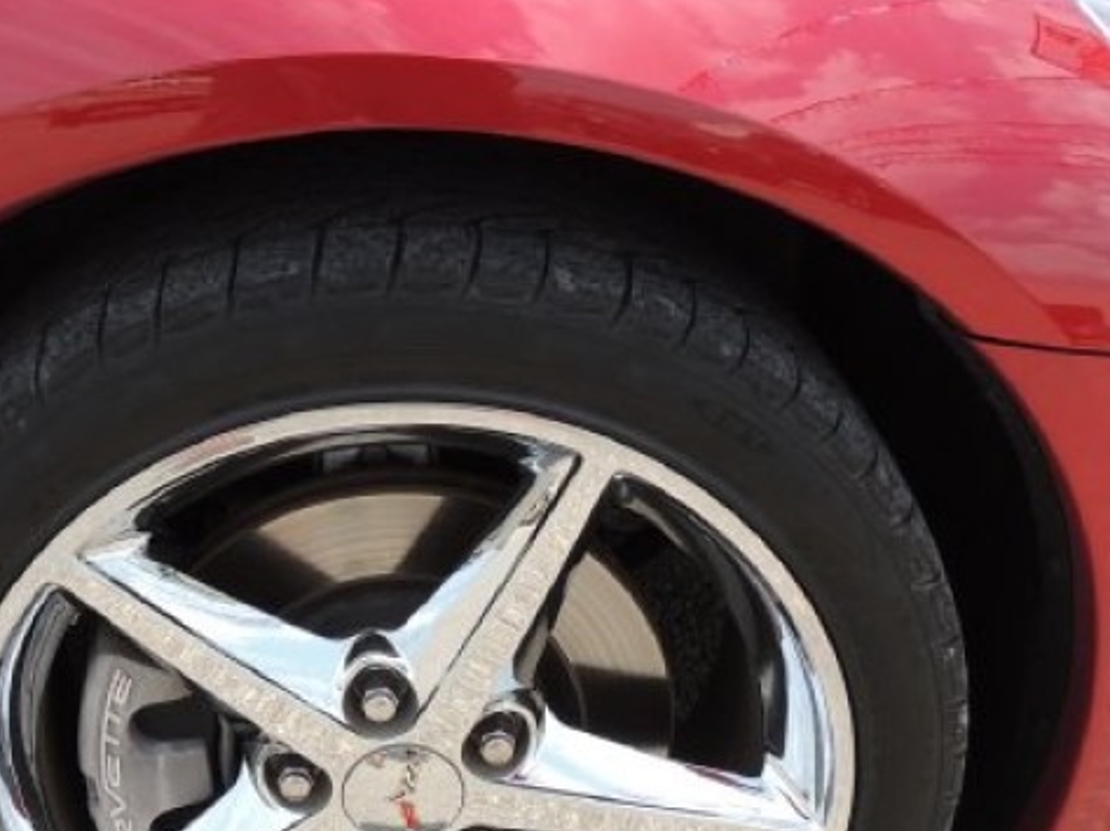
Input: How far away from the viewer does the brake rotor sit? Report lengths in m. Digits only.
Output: 1.52
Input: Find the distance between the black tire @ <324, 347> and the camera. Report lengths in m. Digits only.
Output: 1.34
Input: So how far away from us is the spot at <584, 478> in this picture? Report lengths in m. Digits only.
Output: 1.39
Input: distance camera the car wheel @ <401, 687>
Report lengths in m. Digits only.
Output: 1.45
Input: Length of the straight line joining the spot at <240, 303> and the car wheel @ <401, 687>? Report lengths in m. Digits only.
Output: 0.25
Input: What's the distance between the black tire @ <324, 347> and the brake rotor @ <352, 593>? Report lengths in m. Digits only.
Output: 0.22
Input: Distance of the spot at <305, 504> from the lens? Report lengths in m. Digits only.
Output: 1.50
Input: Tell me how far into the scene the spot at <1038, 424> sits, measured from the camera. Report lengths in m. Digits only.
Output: 1.39
